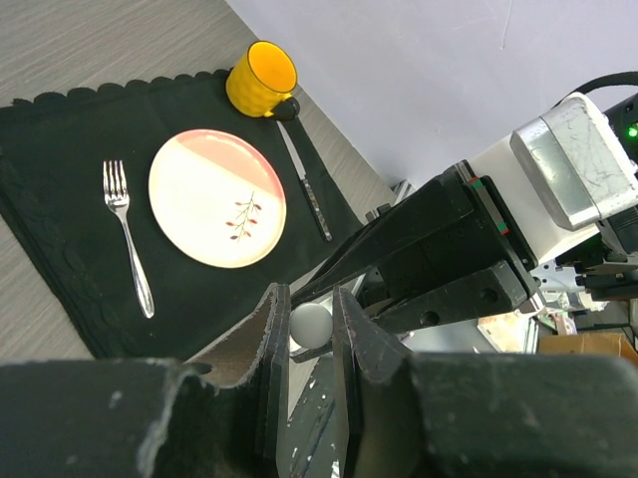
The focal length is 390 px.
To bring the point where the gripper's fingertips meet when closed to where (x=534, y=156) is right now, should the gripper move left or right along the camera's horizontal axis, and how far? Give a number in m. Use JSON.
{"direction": "right", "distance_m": 0.079}

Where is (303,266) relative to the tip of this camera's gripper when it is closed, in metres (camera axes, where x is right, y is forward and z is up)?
(-0.023, 0.478, -0.022)

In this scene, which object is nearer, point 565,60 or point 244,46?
point 565,60

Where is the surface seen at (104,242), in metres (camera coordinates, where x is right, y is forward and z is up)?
(-0.254, 0.458, -0.002)

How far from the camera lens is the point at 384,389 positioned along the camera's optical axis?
45mm

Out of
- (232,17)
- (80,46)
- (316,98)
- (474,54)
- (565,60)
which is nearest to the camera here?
(80,46)

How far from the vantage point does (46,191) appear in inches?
17.15

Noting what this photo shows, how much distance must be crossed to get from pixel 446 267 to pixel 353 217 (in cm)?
51.7

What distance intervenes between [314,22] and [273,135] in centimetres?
22.6

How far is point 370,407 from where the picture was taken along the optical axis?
0.051 m

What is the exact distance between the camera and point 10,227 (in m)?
0.411

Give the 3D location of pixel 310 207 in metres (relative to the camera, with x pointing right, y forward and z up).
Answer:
(-0.016, 0.668, 0.057)

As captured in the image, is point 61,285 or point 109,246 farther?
point 109,246

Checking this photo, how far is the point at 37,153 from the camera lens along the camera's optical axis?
0.440 m

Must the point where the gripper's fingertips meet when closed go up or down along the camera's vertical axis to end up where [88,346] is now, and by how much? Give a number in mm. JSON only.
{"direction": "down", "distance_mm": 97}

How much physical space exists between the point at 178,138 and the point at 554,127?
506mm

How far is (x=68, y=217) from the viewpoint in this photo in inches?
17.41

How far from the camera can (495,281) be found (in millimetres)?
173

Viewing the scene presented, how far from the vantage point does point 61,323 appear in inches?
16.48

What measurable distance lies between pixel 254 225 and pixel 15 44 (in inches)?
14.24

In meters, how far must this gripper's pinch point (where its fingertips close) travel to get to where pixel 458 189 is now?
0.084

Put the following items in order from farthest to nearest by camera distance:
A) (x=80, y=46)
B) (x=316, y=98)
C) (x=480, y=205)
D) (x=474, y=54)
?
(x=316, y=98)
(x=474, y=54)
(x=80, y=46)
(x=480, y=205)

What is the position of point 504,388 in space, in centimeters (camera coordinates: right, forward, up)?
(1.5, 3.2, -1.2)

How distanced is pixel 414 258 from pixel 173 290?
1.191ft

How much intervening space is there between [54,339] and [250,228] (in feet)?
0.906

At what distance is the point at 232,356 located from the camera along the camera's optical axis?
7.7 cm

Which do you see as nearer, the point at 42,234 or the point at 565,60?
the point at 42,234
